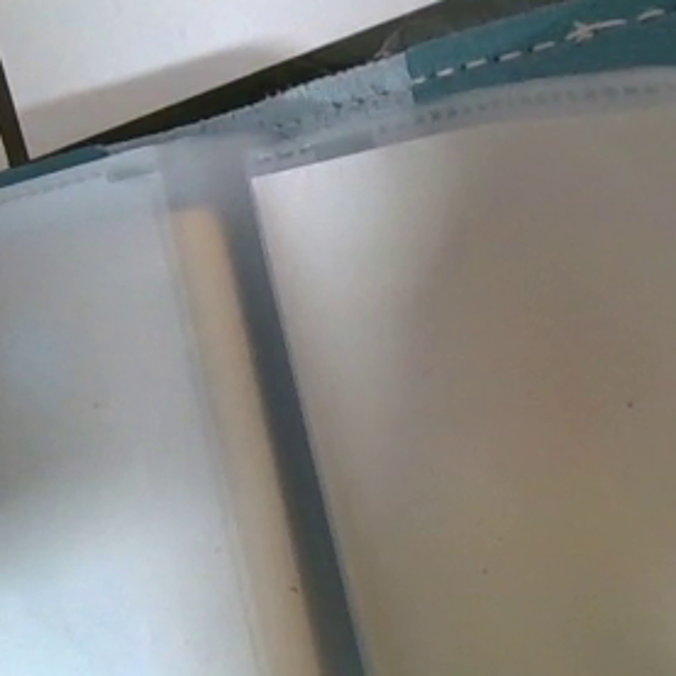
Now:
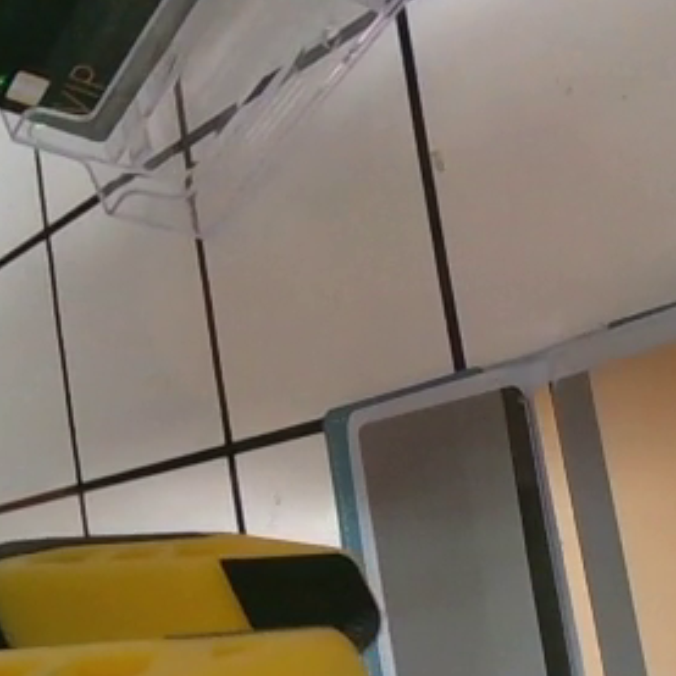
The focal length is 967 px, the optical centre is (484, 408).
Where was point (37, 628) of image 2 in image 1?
out of view
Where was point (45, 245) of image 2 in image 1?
out of view
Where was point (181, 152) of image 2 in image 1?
out of view
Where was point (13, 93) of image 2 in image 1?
out of view
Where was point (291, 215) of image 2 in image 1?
out of view
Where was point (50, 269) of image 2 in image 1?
out of view
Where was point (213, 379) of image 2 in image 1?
out of view
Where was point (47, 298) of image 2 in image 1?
out of view
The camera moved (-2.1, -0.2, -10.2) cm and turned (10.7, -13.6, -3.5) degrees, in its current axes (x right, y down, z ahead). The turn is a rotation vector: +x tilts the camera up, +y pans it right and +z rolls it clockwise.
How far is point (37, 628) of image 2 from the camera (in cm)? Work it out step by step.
Same point in image 1: out of view, so can't triangulate
Depth ≈ 15.3 cm
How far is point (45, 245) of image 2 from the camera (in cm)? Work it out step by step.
Same point in image 1: out of view, so can't triangulate
Depth ≈ 37.2 cm
